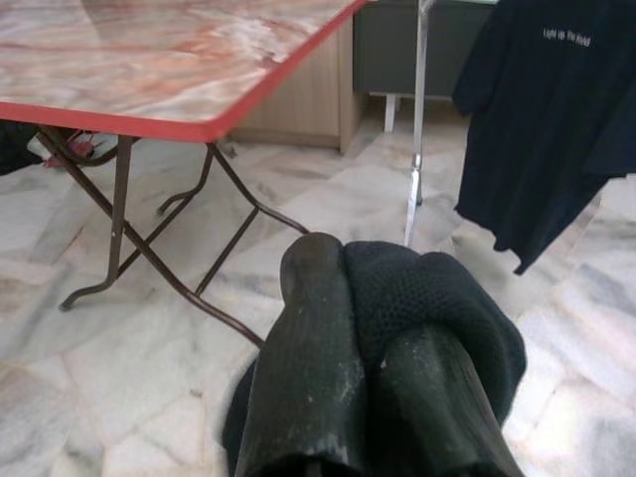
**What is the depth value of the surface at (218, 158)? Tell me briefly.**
The distance from the camera to the surface at (218, 158) is 1109 mm.

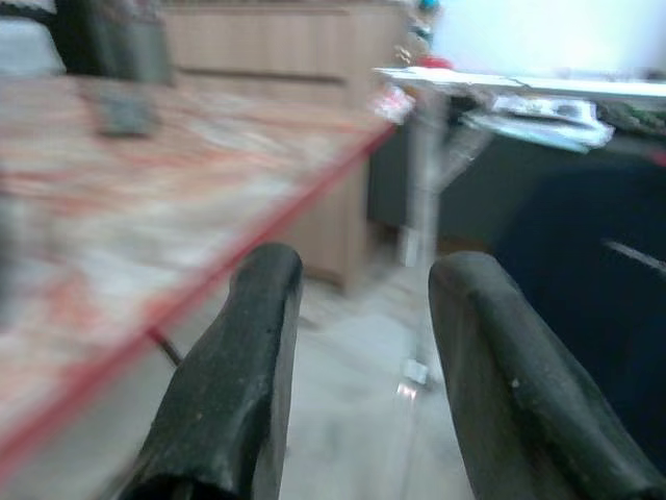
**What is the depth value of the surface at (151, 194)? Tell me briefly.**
The distance from the camera to the surface at (151, 194) is 412 mm.

